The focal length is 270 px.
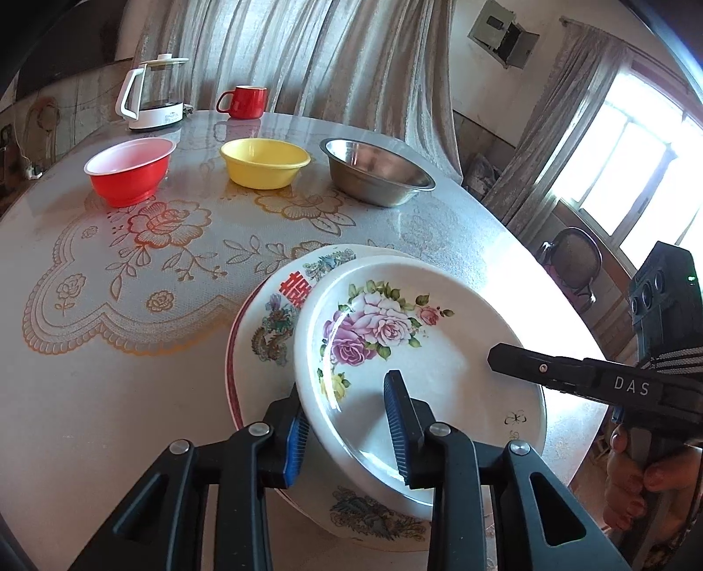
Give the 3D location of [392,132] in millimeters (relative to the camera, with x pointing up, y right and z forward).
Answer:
(1168, 279, 1521)

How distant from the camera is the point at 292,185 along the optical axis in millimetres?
327

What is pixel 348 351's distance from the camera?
140 mm

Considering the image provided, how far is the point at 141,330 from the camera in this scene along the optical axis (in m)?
0.14

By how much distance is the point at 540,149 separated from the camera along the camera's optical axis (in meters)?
1.60

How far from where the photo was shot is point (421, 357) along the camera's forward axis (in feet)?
0.53

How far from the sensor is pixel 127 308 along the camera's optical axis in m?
0.14

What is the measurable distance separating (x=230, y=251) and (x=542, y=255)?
2.03m

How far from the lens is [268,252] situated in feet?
0.75

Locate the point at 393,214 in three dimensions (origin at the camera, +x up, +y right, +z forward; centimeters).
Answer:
(12.7, 6.0, 35.4)

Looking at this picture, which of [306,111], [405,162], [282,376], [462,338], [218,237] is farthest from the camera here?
[306,111]

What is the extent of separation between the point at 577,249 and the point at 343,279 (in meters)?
2.25

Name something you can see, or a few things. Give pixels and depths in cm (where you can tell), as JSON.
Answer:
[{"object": "red bowl", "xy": [130, 169]}, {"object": "white kettle", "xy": [150, 99]}, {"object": "steel bowl", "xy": [378, 174]}, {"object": "round table", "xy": [88, 374]}, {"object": "yellow bowl", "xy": [264, 160]}, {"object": "red mug", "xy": [244, 101], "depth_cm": 47.7}]

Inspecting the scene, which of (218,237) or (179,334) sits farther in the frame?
(218,237)

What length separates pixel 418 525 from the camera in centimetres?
8.6

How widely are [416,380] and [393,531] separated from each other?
0.09 meters

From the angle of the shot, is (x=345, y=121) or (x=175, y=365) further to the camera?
(x=345, y=121)

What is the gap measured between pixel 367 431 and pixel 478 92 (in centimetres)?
286.1
